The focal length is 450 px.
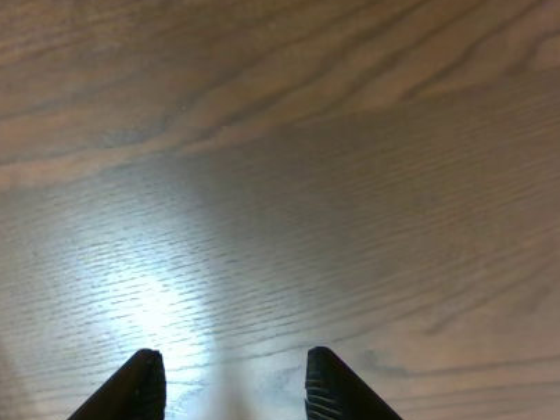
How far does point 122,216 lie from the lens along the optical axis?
0.29 meters

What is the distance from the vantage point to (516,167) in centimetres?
31.3

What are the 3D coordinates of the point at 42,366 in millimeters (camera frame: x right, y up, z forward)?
(-178, -118, 316)

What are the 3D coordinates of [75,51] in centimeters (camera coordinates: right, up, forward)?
(-11.8, 9.1, 24.8)

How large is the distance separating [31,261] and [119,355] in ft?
0.31

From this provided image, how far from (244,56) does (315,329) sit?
0.650ft

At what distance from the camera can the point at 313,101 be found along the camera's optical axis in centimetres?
27.9

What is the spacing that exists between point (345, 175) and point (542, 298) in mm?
184

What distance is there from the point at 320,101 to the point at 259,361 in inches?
7.66

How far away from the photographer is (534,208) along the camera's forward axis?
32.6 centimetres

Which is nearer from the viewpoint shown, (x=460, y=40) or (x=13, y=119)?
(x=13, y=119)

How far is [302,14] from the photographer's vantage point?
0.26 metres

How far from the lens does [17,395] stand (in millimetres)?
322

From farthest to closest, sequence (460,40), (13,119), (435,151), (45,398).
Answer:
(45,398), (435,151), (460,40), (13,119)

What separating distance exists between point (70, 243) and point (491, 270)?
29.6 centimetres

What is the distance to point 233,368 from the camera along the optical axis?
340mm

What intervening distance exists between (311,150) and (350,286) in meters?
0.10

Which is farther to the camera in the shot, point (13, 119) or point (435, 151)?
point (435, 151)

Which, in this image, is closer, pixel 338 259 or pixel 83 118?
pixel 83 118

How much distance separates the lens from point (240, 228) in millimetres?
300

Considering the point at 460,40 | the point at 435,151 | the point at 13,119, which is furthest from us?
the point at 435,151

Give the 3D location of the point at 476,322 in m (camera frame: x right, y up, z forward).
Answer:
(0.146, -0.085, 0.354)

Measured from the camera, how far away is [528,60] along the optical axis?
290 millimetres
